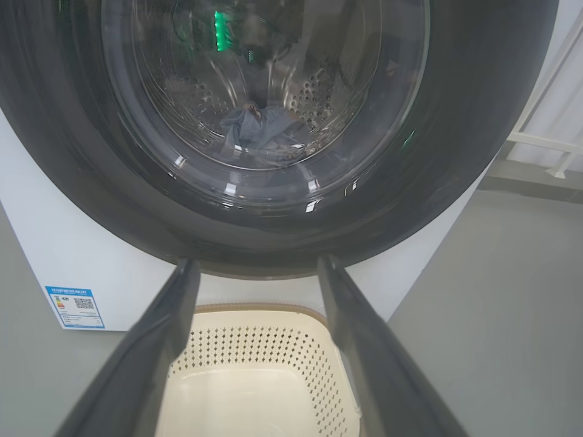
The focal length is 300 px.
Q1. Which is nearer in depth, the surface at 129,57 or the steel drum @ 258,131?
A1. The surface at 129,57.

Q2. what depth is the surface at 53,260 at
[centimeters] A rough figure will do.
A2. It's roughly 36cm from the lens.

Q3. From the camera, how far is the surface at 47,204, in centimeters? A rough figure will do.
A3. 31cm from the camera.

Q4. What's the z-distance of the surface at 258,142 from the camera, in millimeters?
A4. Roughly 376mm.

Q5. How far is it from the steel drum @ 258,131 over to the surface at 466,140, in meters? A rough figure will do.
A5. That's roughly 0.23m.

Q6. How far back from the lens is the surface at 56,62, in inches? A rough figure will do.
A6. Its depth is about 9in.

